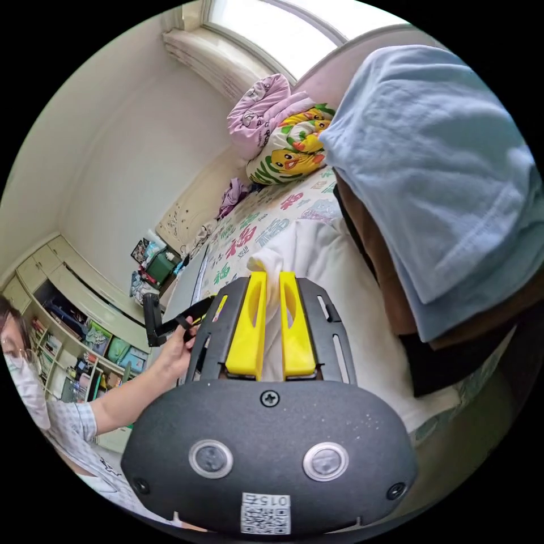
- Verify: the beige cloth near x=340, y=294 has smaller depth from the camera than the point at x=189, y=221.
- Yes.
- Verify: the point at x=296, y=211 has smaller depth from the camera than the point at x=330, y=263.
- No.
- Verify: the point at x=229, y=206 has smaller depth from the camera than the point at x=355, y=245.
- No.
